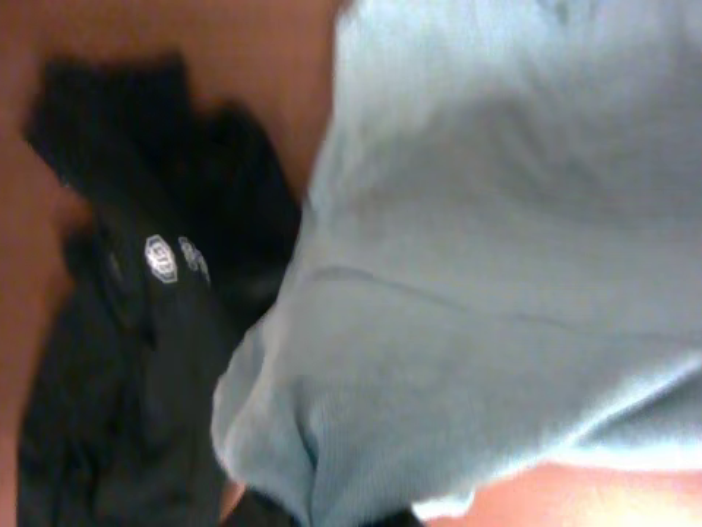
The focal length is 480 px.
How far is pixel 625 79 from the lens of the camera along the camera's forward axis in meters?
0.363

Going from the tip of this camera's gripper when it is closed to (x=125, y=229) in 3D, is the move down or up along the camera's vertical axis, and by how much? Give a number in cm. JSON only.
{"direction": "up", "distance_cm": 5.8}

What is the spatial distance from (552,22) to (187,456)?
17.09 inches

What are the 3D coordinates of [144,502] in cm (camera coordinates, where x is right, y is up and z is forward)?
(-16.1, -18.6, 35.8)

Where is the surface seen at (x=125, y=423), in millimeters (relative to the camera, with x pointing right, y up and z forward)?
(-181, -128, 369)

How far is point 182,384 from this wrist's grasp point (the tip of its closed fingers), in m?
0.283

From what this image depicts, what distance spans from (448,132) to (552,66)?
0.309 ft

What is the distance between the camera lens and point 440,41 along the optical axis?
381 mm

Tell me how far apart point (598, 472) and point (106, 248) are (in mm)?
414

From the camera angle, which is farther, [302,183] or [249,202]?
[302,183]

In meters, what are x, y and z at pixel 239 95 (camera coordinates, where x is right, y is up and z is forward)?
(-0.096, 0.144, 0.402)

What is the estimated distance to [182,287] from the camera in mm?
330

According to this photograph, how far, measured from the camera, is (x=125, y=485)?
359 mm

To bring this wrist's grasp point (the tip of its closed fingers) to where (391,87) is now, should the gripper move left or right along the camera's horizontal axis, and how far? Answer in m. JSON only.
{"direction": "right", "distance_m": 0.038}

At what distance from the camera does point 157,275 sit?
331 mm

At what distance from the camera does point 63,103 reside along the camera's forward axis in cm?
33.4

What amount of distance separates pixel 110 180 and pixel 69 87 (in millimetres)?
80

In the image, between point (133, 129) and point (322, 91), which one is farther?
point (322, 91)

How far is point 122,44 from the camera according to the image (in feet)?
1.353

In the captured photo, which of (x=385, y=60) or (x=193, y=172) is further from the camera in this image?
(x=385, y=60)

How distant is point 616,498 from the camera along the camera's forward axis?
0.366m

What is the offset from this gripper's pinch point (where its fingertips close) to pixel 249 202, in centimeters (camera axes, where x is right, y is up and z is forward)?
(-7.3, 8.1, 27.0)

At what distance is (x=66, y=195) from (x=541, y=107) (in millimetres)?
404

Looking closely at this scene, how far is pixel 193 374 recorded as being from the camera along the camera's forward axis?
34.2 cm

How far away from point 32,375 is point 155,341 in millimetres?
153
